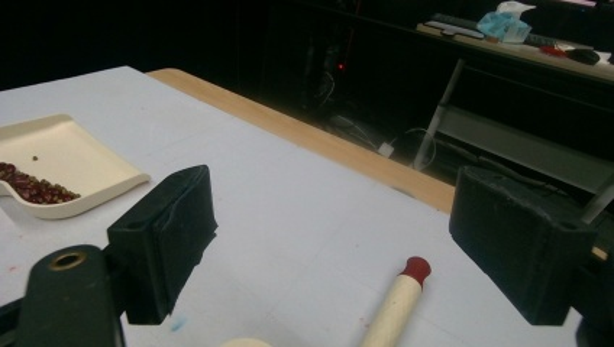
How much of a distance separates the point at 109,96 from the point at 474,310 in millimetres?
552

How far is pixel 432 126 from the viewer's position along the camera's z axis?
60.53 inches

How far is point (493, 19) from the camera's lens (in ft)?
3.501

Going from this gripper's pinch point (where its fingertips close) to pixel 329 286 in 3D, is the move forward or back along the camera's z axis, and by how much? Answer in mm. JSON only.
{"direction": "forward", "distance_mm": 154}

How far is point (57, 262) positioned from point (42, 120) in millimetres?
423

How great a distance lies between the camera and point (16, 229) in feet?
0.881

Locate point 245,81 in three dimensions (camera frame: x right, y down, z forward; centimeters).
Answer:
(-30.0, -46.3, 156.4)

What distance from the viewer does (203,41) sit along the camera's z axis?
1.515 m

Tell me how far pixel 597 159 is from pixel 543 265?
1677 millimetres

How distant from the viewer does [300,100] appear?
1657mm

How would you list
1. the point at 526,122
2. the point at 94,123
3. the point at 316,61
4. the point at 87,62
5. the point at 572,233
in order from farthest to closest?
the point at 316,61
the point at 526,122
the point at 87,62
the point at 94,123
the point at 572,233

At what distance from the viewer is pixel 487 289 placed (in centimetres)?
28.6

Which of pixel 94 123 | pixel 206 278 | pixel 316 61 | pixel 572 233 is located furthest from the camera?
pixel 316 61

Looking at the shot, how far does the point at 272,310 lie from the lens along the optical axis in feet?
0.796

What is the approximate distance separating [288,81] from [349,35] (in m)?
0.555

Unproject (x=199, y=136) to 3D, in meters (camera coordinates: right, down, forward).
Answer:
(-0.145, -0.052, 0.427)

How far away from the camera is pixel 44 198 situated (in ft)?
0.958

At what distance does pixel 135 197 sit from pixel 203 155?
0.100 meters

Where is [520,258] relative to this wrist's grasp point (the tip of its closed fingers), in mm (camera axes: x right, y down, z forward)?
(42, 12, -39)

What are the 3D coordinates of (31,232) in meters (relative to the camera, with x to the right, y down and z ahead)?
(-0.236, 0.050, 0.268)

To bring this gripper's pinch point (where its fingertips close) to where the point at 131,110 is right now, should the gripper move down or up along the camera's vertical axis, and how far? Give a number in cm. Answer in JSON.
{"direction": "up", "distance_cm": 10.2}

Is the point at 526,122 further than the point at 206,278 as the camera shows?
Yes

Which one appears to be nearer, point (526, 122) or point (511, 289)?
point (511, 289)

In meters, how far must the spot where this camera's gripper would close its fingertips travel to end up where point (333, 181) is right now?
0.276

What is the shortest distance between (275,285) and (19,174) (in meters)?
0.285

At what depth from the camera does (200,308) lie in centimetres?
23.5

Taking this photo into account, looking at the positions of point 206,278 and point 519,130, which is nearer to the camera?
point 206,278
